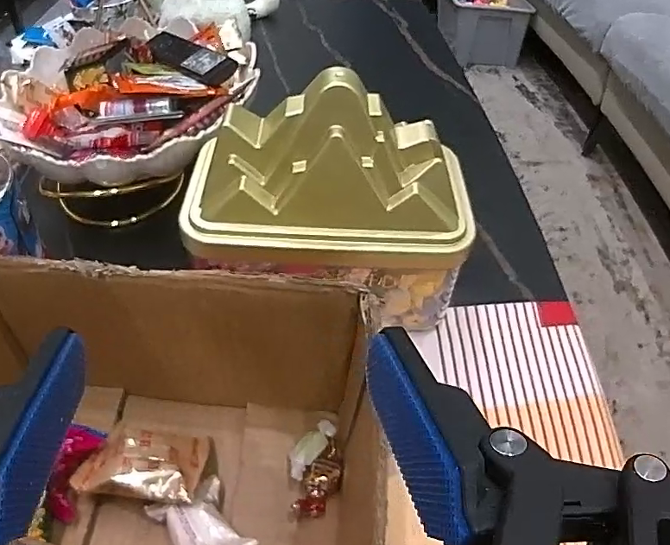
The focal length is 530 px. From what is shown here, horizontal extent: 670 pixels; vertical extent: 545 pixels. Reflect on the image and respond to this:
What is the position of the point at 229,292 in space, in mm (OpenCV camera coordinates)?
(-53, 10, 264)

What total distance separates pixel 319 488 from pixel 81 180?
31.4 cm

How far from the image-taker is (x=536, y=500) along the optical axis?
8.1 centimetres

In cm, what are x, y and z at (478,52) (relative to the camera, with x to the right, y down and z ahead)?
(47.3, -65.9, 152.3)

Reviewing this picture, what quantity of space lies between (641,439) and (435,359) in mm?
622

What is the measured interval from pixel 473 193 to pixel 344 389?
0.972 ft

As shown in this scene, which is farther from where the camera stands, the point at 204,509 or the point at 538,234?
the point at 538,234

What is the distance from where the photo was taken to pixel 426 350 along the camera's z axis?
0.420 meters

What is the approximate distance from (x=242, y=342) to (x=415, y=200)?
5.65 inches

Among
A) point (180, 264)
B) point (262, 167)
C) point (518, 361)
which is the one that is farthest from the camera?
point (180, 264)

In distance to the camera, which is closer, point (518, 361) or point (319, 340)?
point (319, 340)

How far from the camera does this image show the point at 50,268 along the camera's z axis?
0.256 m

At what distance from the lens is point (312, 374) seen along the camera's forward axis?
324 mm

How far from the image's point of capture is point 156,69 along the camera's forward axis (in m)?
0.472

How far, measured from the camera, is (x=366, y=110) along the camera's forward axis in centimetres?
32.5

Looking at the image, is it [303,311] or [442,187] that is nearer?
[303,311]

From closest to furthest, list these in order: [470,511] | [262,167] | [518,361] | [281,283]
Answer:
[470,511]
[281,283]
[262,167]
[518,361]

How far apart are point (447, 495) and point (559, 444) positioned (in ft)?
1.090

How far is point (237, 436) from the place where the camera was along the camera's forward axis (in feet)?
1.155

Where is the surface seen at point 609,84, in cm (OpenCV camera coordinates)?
(67.2, -40.5, 109.1)

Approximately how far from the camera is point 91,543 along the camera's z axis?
28.6cm

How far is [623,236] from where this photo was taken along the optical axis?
1082 mm

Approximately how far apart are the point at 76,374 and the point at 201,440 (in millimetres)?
230
